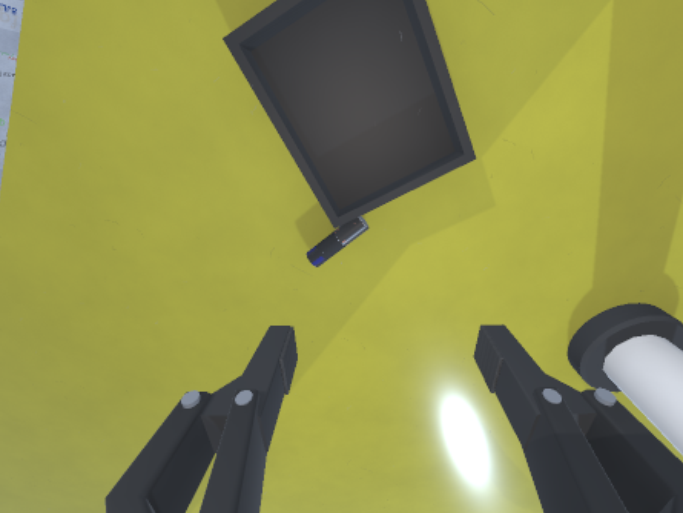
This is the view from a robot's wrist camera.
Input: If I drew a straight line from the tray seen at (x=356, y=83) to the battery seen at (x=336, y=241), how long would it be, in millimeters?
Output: 101mm
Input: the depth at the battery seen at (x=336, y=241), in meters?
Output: 0.204m
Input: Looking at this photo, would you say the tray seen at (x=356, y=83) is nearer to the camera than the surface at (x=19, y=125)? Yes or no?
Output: Yes
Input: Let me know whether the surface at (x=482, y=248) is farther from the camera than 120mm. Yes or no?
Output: Yes
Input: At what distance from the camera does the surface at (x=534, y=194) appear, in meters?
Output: 0.192m
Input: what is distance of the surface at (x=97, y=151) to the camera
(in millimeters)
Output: 201mm
